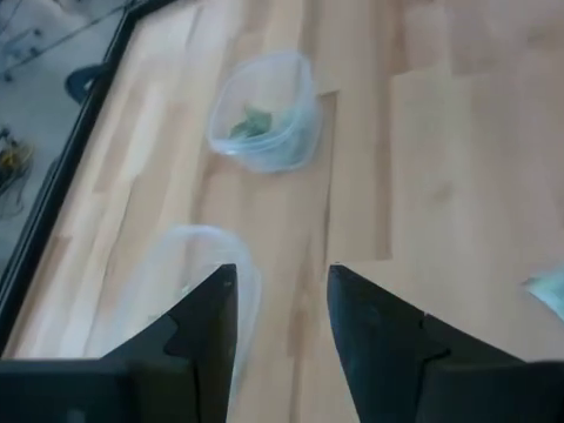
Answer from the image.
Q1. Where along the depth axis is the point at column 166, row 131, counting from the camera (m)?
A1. I'd estimate 0.42 metres.

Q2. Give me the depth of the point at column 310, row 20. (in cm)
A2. 39 centimetres, roughly.

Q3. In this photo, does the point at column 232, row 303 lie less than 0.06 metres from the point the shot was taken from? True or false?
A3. False.

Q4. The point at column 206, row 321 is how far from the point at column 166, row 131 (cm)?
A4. Close to 39 centimetres.

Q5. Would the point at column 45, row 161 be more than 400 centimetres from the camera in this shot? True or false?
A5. False.

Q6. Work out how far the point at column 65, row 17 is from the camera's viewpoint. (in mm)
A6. Approximately 3457 millimetres.

